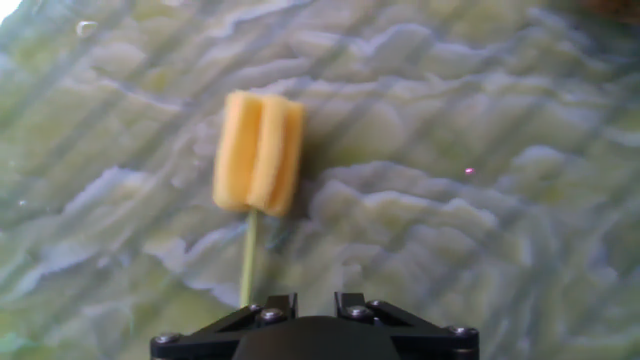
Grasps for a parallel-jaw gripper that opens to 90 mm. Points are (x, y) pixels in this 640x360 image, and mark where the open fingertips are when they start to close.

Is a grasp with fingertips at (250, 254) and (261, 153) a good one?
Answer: No

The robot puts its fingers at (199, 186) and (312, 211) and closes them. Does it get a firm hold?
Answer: Yes

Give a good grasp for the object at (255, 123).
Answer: [[202, 195], [309, 210]]

